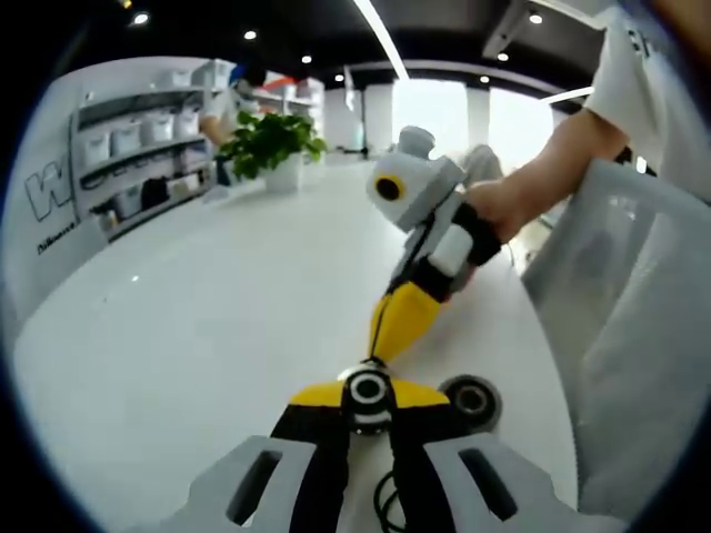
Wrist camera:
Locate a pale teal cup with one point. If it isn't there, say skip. skip
